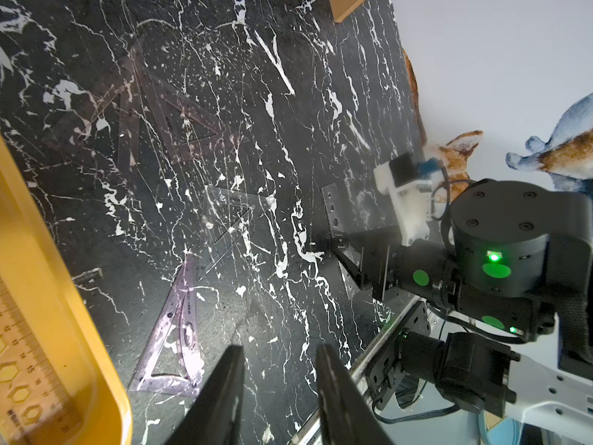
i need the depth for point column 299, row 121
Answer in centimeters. 32.7 cm
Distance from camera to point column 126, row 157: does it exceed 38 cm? no
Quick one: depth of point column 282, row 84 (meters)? 0.311 m
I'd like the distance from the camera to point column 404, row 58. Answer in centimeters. 52.9 cm
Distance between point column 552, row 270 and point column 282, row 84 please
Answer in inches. 12.1 in
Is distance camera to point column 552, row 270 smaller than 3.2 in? no
